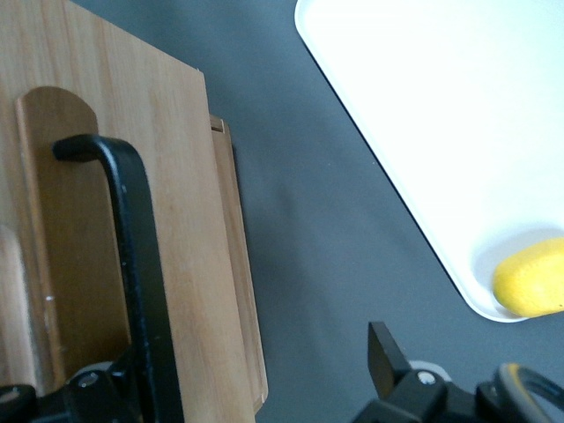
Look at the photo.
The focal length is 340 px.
Does the camera see the point at (486, 117) at a greater distance than the point at (519, 384)? Return a boolean. -> True
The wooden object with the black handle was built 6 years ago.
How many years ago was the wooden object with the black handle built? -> It was built 6 years ago.
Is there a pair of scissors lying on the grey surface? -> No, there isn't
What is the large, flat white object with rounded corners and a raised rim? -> A tray
Order the yellow fruit located at (529, 278) and the spot located at (415, 132) by distance to the camera: which is closest? -> yellow fruit
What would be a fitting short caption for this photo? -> Robot gripper at a grey tabletop
